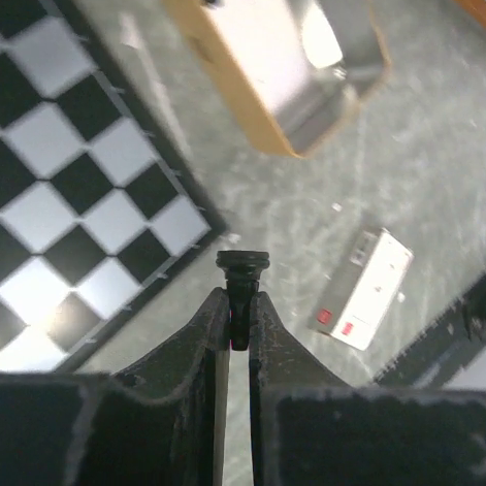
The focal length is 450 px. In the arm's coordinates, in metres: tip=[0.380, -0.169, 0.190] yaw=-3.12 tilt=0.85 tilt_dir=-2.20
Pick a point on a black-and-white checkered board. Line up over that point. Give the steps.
Black-and-white checkered board: pixel (17, 220)
Going straight down, the gripper lands at: (103, 217)
Offset right in the image ~ -0.049 m
Offset up in the image ~ 0.003 m
Image right, in the arm's axes = (cos(yaw), sin(yaw)) = (cos(-3.12), sin(-3.12)) = (-1.000, -0.022)
Image up, in the arm's axes = (-sin(yaw), cos(yaw)) = (0.022, -1.000)
Move = offset right * image right + offset up * image up = -0.049 * (-1.000, -0.022) + 0.003 * (0.022, -1.000) = (0.049, -0.002) m
Target = tip + move = (0.380, -0.169) + (0.049, -0.002) = (0.429, -0.171) m
Distance to move = sqrt(0.049**2 + (-0.002)**2) = 0.049 m
Lined up to begin with (within 0.02 m)? 0.049 >= 0.02, so no
